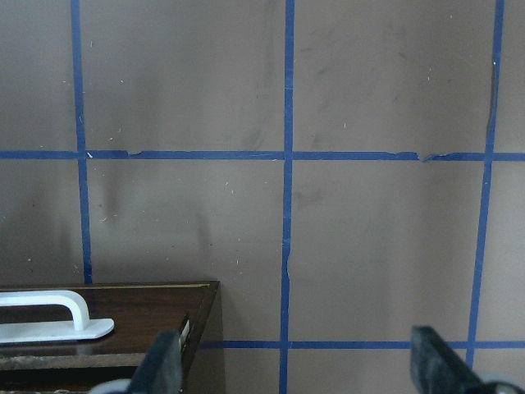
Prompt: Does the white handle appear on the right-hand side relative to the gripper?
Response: no

